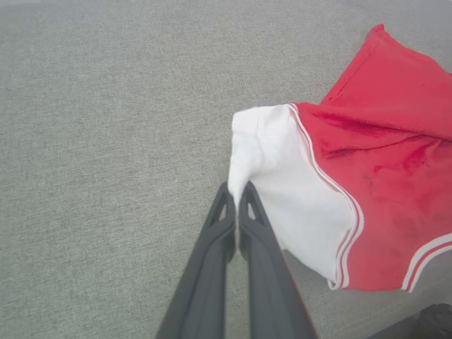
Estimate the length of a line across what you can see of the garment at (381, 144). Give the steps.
Physical size ≈ 21.8 cm
Endpoints: (340, 78), (447, 250)
Apparent size = √((447 - 340)² + (250 - 78)²) = 203 px
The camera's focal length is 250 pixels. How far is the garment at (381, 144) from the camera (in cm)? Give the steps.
Distance from the camera = focal length × physical size / apparent size = 250 × 21.8 / 203 = 26.8 cm
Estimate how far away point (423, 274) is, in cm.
23.4
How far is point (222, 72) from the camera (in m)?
0.282
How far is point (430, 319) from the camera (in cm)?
46.0
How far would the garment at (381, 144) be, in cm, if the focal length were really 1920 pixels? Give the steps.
Distance from the camera = focal length × physical size / apparent size = 1920 × 21.8 / 203 = 206.2 cm
